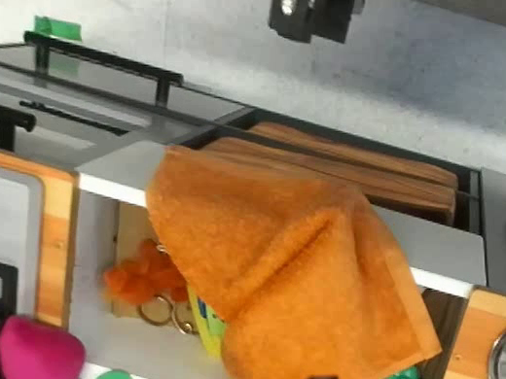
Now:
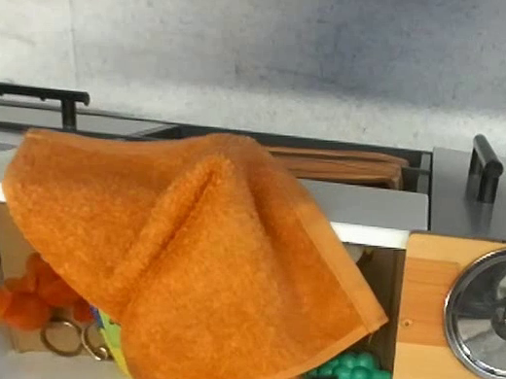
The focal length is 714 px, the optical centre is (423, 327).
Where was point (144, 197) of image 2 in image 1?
[262, 223]
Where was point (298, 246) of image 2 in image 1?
[381, 282]
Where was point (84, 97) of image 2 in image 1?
[178, 78]
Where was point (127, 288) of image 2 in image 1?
[242, 299]
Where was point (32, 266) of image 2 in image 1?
[144, 251]
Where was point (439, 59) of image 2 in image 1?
[499, 86]
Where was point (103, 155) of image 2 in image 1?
[227, 176]
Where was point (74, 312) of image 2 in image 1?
[171, 293]
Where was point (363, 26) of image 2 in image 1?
[435, 45]
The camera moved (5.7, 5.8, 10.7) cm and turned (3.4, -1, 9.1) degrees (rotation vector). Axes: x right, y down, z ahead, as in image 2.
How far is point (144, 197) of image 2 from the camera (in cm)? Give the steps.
In image 1: (262, 223)
Lens distortion: small
Corrected for the turn = (262, 223) rotated by (-3.4, 1, -9.1) degrees = (265, 292)
Shift in x = 265 - 144 = 121 px
Pixels from centre = 265 - 423 = -158 px
Depth = (focal length * move right - pixels from centre * move ahead) / shift = (714 * 5.7 - (-158) * 10.7) / 121 = (4069.8 - (-1690.6)) / 121 = 5760.4 / 121 = 47.6 cm
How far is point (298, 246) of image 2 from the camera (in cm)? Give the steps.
In image 1: (381, 282)
Lens distortion: small
Corrected for the turn = (381, 282) rotated by (-3.4, 1, -9.1) degrees = (390, 330)
Shift in x = 390 - 298 = 92 px
Pixels from centre = 390 - 423 = -33 px
Depth = (focal length * move right - pixels from centre * move ahead) / shift = (714 * 5.7 - (-33) * 10.7) / 92 = (4069.8 - (-353.1)) / 92 = 4422.9 / 92 = 48.1 cm
